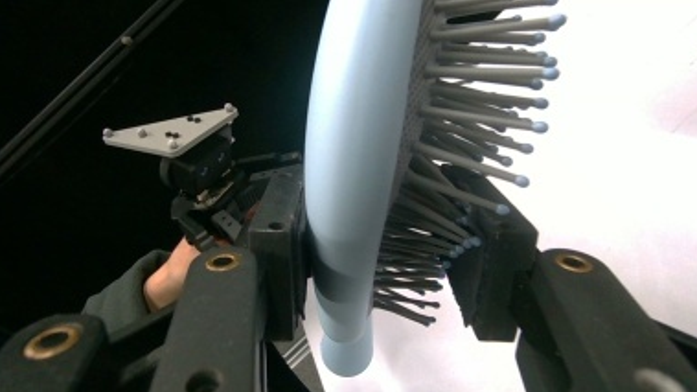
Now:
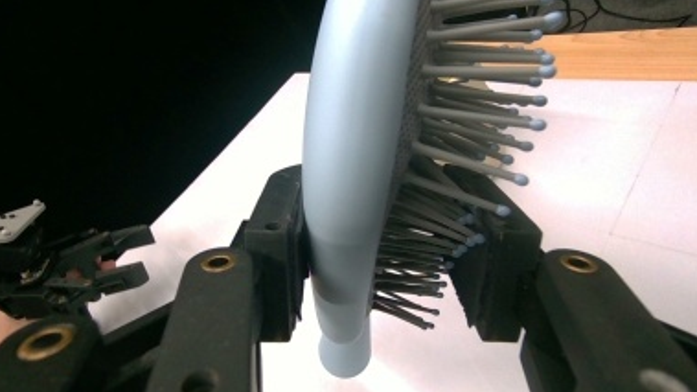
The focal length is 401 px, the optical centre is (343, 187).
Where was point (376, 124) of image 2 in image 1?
moved
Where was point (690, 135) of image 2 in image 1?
out of view
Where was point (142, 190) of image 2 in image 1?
hidden
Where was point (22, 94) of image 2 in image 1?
[251, 44]
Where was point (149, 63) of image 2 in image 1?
hidden
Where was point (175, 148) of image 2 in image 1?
hidden
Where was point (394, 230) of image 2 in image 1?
on the gripper
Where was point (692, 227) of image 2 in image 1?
out of view
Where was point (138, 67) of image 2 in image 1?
hidden
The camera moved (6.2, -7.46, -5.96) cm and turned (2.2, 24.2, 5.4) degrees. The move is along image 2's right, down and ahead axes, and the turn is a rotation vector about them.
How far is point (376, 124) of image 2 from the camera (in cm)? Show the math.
Match in image 1: it moved, so can't triangulate
Estimated depth ~ 6.7 cm
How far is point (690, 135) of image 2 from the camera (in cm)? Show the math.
Match in image 1: out of view, so can't triangulate
Estimated depth ~ 27.8 cm
